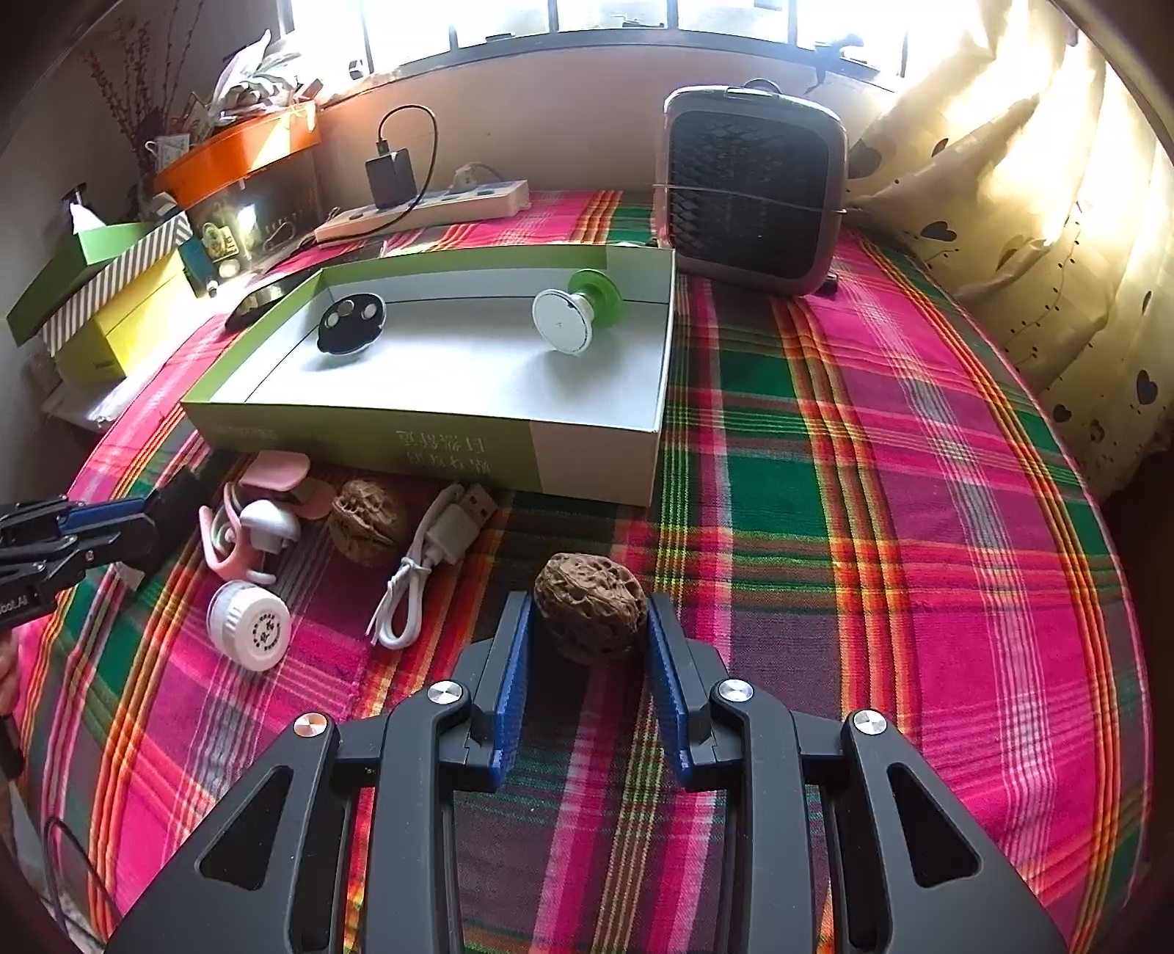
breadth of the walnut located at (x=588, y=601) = 0.03 metres
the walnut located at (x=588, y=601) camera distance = 0.11 metres
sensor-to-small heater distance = 0.20 metres
